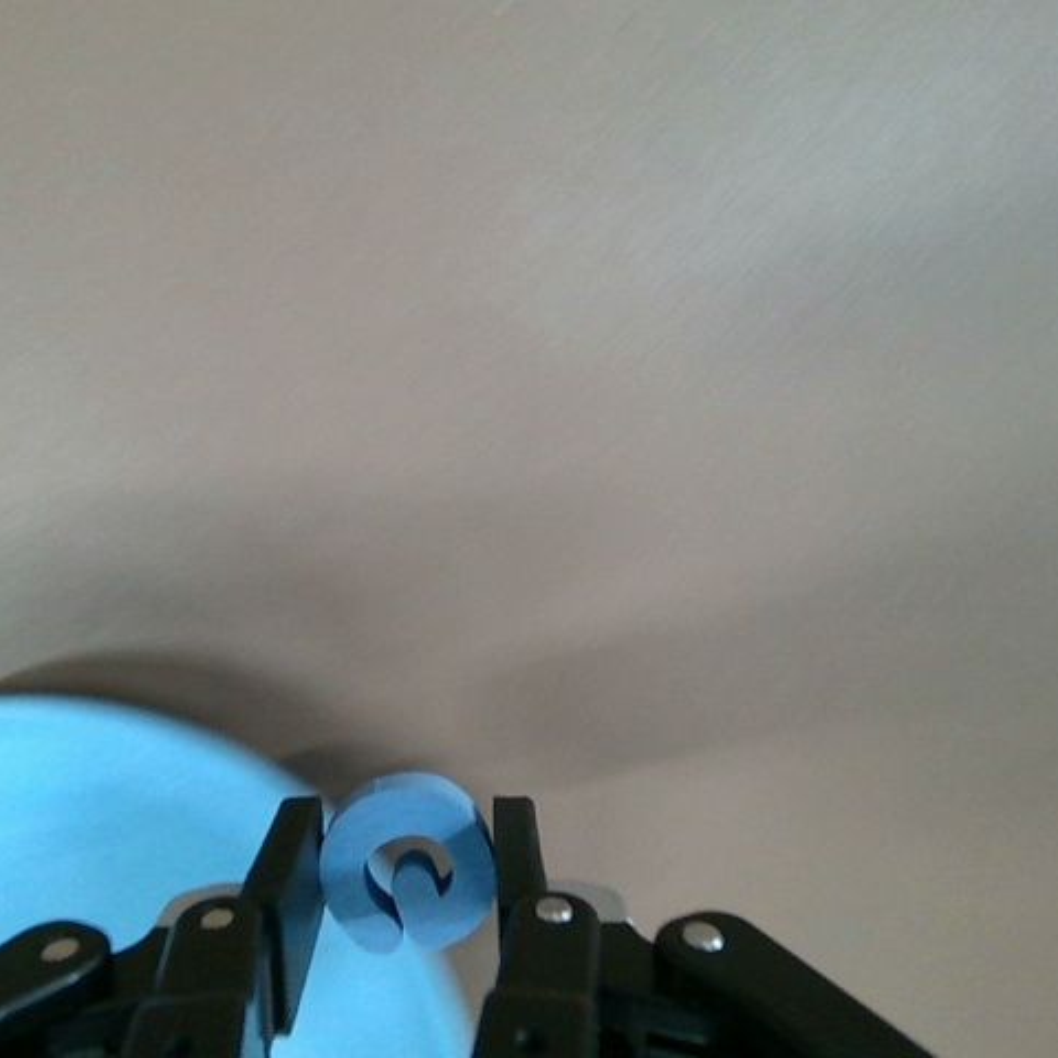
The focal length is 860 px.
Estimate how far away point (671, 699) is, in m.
0.208
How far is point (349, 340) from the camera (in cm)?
19.7
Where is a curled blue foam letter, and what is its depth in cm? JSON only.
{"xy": [406, 869], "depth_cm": 14.8}
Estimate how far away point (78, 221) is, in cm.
19.5
